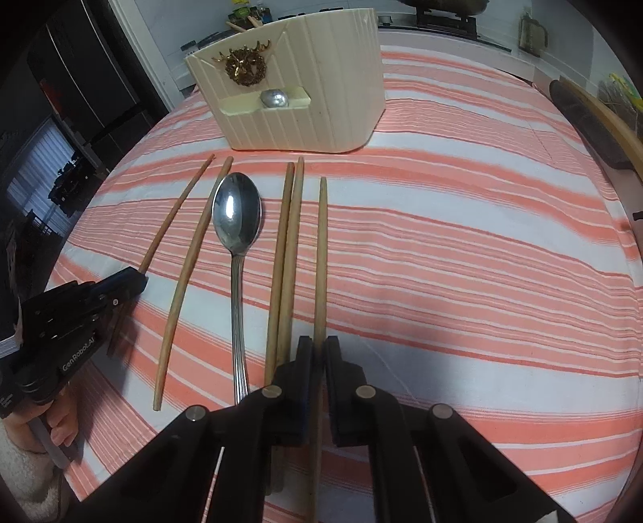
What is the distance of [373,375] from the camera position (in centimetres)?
11.3

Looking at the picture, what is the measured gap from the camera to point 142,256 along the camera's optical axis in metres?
0.192

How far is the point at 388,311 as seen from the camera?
126 millimetres

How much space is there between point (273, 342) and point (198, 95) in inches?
25.49

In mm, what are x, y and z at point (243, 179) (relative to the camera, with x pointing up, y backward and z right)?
(73, -167, -55)

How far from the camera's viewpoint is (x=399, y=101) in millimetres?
221

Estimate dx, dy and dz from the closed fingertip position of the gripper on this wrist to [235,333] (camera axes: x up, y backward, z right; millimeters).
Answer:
(4, -7, -49)

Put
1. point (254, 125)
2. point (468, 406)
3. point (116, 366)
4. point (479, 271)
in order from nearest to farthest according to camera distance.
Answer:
point (468, 406)
point (479, 271)
point (116, 366)
point (254, 125)

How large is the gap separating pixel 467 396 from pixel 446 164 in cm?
16.6

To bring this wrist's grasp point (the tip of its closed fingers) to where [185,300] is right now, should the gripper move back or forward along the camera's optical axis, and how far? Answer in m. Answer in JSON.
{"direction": "forward", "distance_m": 0.026}

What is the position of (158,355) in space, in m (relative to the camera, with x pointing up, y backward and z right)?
(-0.054, -0.141, -0.112)

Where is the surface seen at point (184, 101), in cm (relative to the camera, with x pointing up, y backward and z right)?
(46.5, -45.7, -35.1)

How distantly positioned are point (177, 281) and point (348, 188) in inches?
5.73

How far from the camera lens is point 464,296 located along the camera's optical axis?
11.9cm

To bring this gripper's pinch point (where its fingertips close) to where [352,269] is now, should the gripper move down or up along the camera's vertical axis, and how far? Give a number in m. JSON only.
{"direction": "up", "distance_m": 0.041}

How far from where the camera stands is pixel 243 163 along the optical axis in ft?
0.698

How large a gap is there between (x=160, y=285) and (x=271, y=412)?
155 millimetres

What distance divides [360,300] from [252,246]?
8.2 centimetres

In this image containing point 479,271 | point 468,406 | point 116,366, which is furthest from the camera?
point 116,366

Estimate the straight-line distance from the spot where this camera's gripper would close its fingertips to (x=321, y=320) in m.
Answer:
0.014

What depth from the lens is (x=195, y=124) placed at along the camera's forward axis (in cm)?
31.3

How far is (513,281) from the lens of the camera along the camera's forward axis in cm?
11.4

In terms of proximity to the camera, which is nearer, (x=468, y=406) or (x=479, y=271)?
(x=468, y=406)

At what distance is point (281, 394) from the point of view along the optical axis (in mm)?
74

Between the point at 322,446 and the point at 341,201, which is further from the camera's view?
the point at 341,201

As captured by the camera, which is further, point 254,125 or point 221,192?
point 254,125

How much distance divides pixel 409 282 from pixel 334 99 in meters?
0.139
